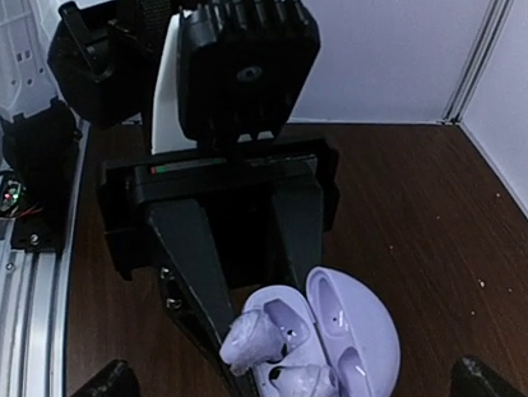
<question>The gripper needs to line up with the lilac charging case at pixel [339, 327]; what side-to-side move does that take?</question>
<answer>0.013 m right</answer>
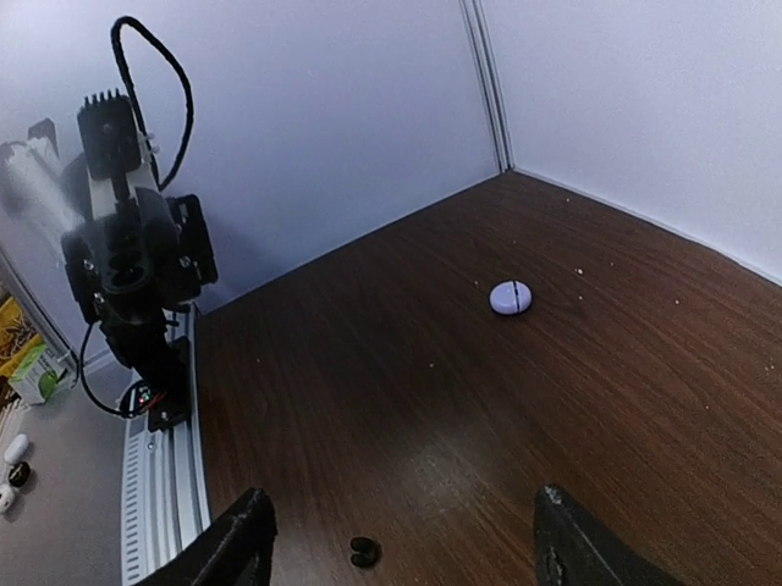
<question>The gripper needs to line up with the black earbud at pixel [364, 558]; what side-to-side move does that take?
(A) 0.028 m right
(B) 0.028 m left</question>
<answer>(B) 0.028 m left</answer>
